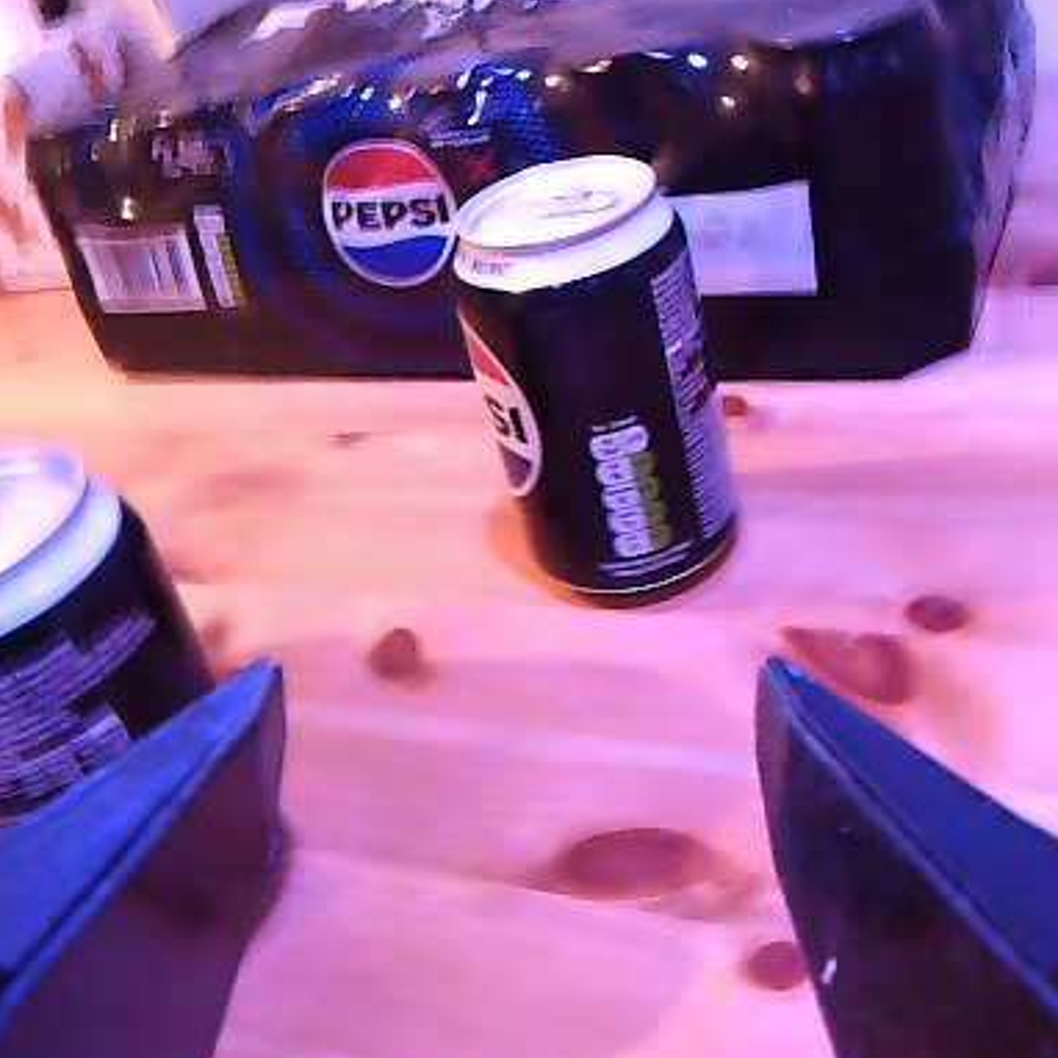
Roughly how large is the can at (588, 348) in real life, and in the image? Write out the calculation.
Physical size: about 12.3 cm
Edge pixels: (546, 167), (645, 590)
Size in pixels = sqrt((645 - 546)^2 + (590 - 167)^2) = 434 px
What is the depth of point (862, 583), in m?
0.349
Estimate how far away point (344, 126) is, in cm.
47.4
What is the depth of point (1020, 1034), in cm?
7.9
